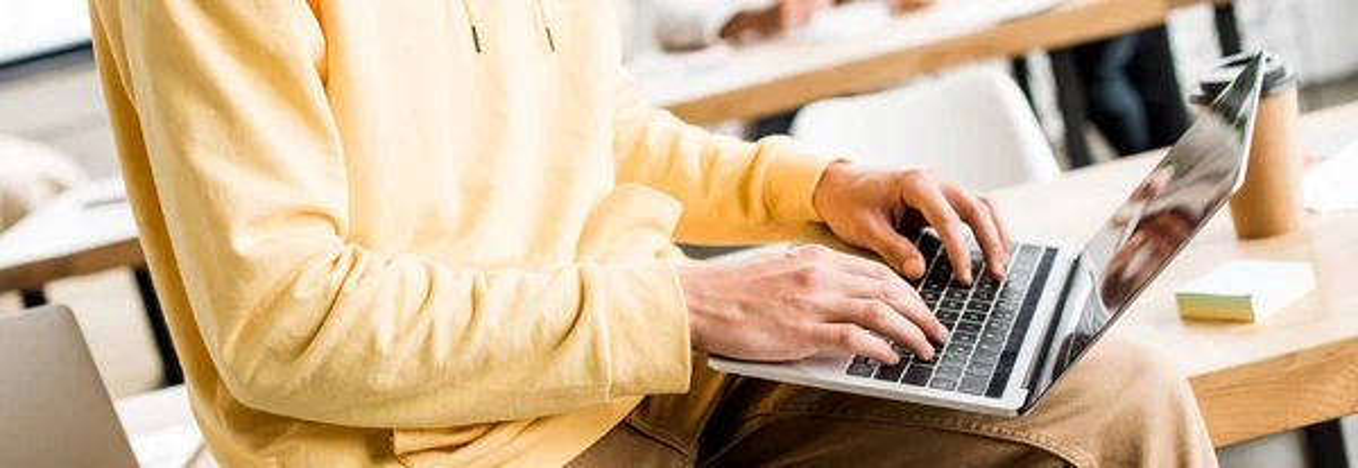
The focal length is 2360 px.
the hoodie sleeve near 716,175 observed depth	188.6 centimeters.
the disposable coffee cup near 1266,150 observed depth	178.3 centimeters.
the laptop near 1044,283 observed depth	166.2 centimeters.
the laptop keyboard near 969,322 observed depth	158.9 centimeters.
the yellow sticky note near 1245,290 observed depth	163.3 centimeters.
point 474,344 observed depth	149.1 centimeters.
